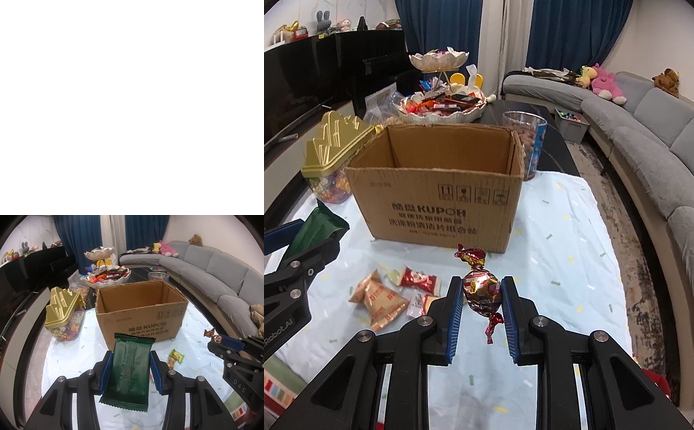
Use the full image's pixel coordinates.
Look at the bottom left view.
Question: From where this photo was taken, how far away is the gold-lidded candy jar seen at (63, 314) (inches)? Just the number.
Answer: 11.5

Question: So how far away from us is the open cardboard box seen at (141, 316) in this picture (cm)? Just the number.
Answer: 22.8

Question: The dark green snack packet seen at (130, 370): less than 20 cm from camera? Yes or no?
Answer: yes

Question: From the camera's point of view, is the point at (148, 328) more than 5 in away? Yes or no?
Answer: yes

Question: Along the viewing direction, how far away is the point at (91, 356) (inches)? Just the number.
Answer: 12.0

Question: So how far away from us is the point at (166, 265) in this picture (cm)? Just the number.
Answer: 140.6

